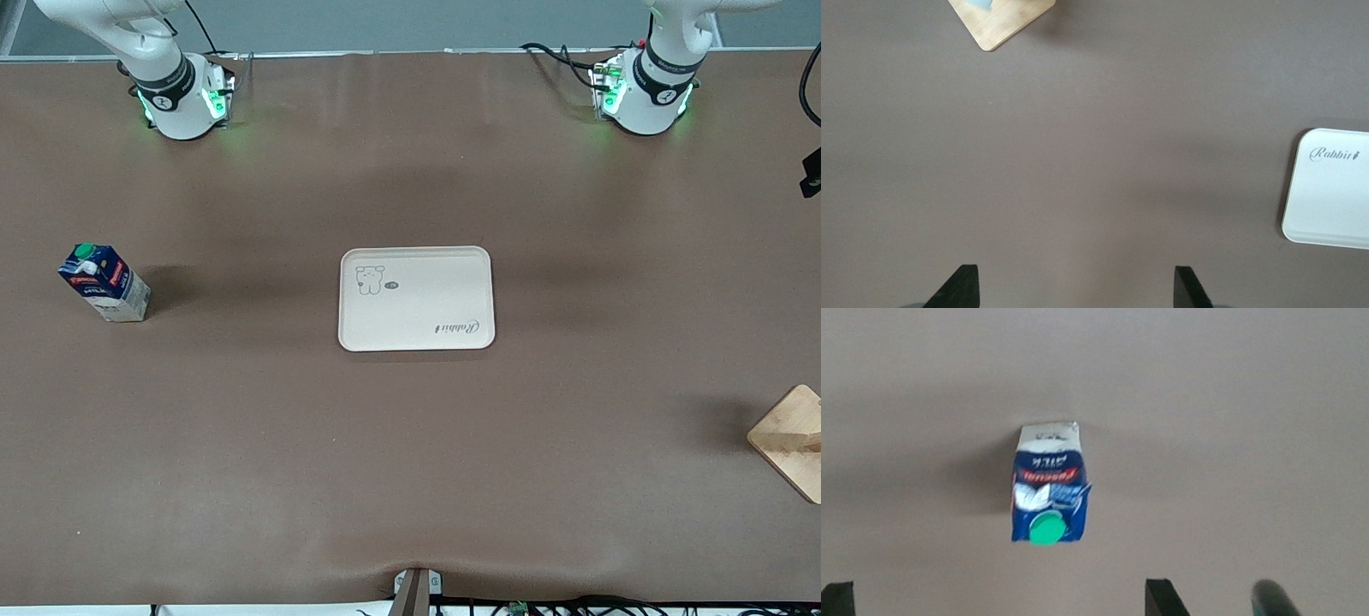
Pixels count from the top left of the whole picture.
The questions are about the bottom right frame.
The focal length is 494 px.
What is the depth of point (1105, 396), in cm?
62.9
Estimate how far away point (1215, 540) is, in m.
0.67
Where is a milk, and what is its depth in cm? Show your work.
Location: (1050, 499)
Edge pixels: (1012, 482), (1088, 482)
Size in the image = 1088 - 1012 = 76 px
Physical size ≈ 7.1 cm
Depth = focal length * physical size / size in the image = 494 * 7.1 / 76 = 46.1 cm
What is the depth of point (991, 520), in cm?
65.8
